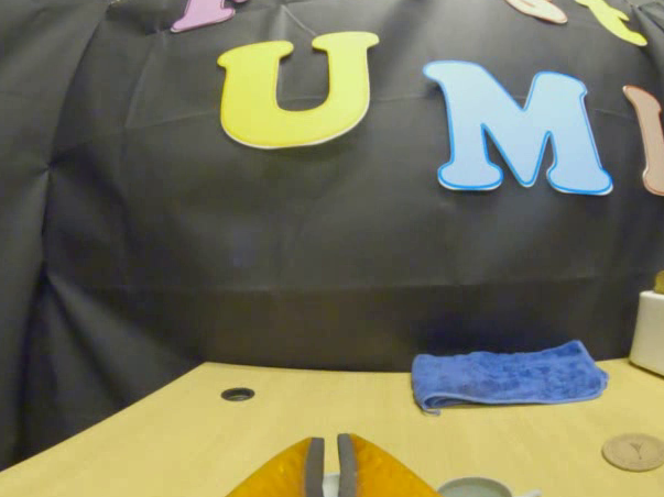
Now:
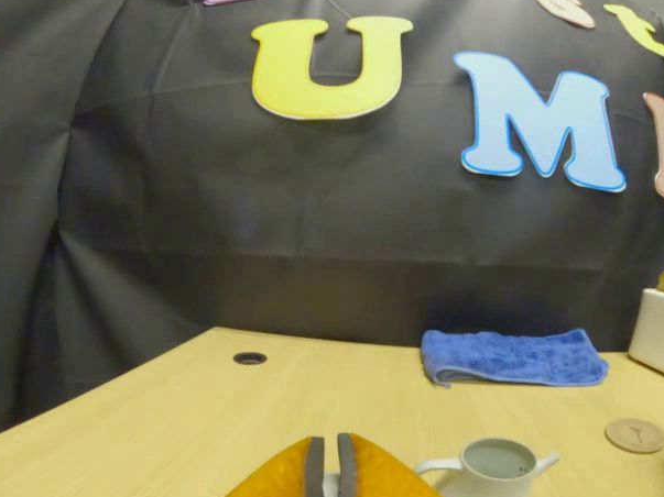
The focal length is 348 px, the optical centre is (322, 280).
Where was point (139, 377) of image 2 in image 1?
[133, 414]
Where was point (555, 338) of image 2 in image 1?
[551, 351]
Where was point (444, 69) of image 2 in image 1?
[414, 82]
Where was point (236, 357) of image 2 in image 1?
[224, 394]
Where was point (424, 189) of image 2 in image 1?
[402, 211]
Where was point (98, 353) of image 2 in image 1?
[94, 391]
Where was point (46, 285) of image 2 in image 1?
[39, 327]
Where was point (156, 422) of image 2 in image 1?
[145, 465]
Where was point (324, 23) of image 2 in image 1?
[289, 44]
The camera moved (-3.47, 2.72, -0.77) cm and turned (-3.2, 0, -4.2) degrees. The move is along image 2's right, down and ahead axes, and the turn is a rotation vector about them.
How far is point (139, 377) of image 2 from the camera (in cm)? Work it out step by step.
In image 1: (133, 414)
Lens distortion: too large to triangulate
Estimated depth ≈ 44.9 cm
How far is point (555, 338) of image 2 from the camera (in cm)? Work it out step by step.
In image 1: (551, 351)
Lens distortion: too large to triangulate
Estimated depth ≈ 59.4 cm
